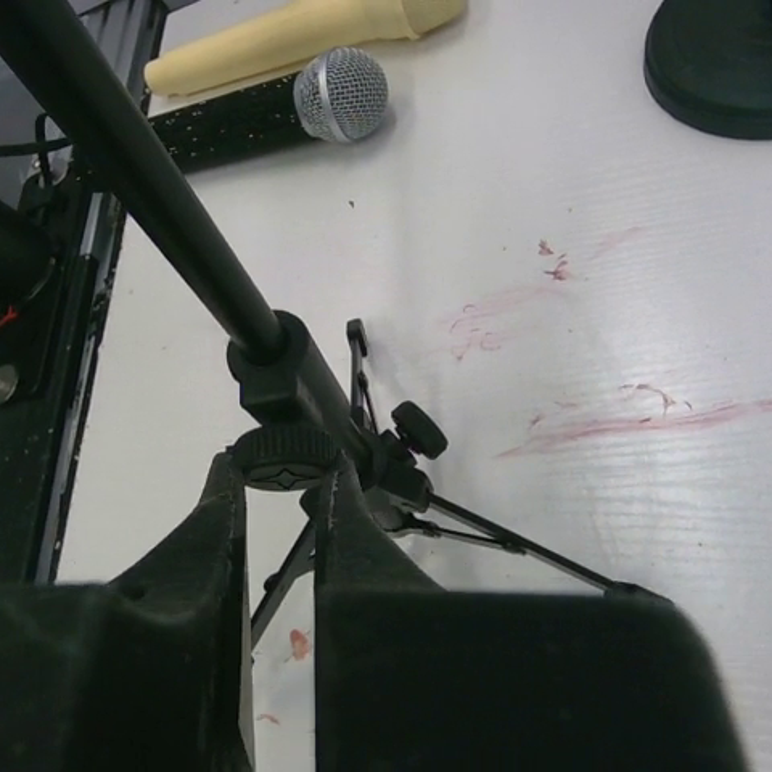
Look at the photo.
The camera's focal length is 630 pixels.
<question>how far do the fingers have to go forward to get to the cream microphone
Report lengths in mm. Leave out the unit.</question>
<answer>350</answer>
